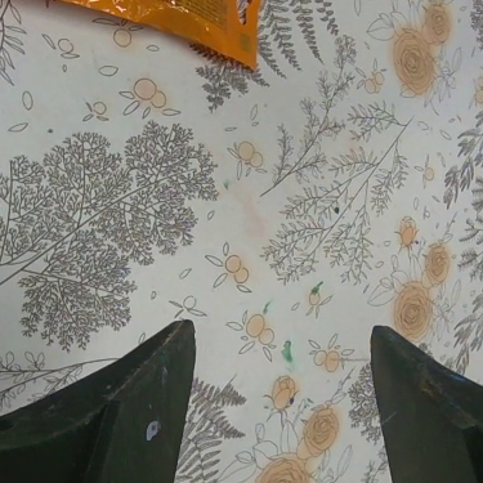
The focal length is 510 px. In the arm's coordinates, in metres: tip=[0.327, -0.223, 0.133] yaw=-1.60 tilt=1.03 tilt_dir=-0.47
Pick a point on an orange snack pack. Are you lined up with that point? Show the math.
Orange snack pack: at (206, 3)
Going straight down, the gripper lands at: (145, 314)
Gap right in the picture ≈ 0.020 m
Gap up in the picture ≈ 0.147 m
Picture right, in the arm's axes = (cos(yaw), sin(yaw)) = (cos(-1.60), sin(-1.60)) = (-0.029, -1.000)
Picture up, in the arm's axes = (-sin(yaw), cos(yaw)) = (1.000, -0.029)
Move = gap right · picture right + gap up · picture up = 0.020 · (-0.029, -1.000) + 0.147 · (1.000, -0.029) = (0.146, -0.024) m
Target = tip + move = (0.327, -0.223) + (0.146, -0.024) = (0.473, -0.247) m
Distance to move = √(0.146² + (-0.024)²) = 0.148 m
Lined up (within 0.02 m)? 0.148 ≥ 0.02, so no
